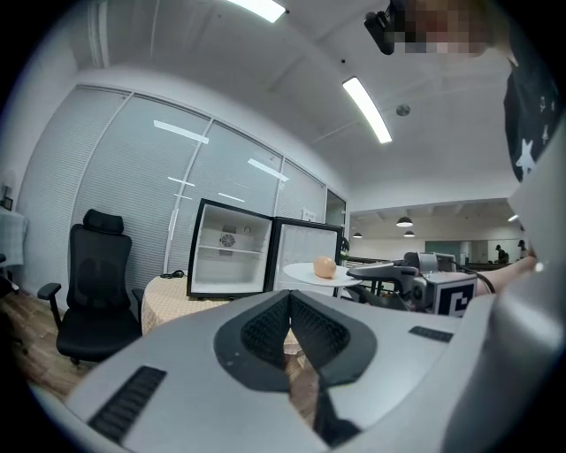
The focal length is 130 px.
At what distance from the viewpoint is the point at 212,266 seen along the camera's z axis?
746 millimetres

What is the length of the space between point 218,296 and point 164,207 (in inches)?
39.45

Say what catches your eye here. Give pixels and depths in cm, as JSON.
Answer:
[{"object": "plate", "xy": [305, 274], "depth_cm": 23.0}, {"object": "egg", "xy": [325, 265], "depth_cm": 23.1}]

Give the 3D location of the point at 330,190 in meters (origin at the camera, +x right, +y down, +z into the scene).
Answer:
(0.933, -0.736, 2.623)

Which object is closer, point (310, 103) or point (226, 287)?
point (226, 287)

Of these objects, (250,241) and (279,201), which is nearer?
(250,241)

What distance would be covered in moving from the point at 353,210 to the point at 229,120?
3021mm

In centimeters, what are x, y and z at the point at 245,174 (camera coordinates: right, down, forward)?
(-46.5, -61.0, 148.6)

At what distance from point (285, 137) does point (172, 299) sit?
2.307 m

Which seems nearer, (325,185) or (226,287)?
(226,287)

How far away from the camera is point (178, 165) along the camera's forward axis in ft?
3.371

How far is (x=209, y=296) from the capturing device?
0.547 meters

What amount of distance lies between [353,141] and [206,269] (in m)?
3.466

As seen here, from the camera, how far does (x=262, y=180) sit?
162.9 centimetres

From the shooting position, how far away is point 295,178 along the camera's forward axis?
6.579ft

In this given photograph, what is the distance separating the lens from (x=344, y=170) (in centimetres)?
303.4

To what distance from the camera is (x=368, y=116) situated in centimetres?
130.4

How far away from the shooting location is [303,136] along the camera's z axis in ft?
7.096
